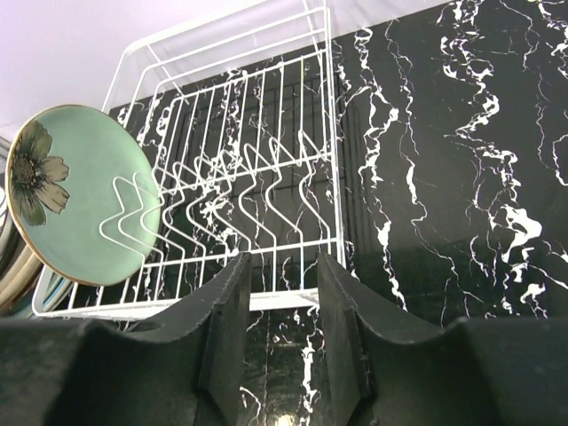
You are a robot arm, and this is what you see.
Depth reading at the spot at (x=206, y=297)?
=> 9.5cm
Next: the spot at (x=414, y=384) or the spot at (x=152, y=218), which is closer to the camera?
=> The spot at (x=414, y=384)
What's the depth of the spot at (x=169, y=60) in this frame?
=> 56.2cm
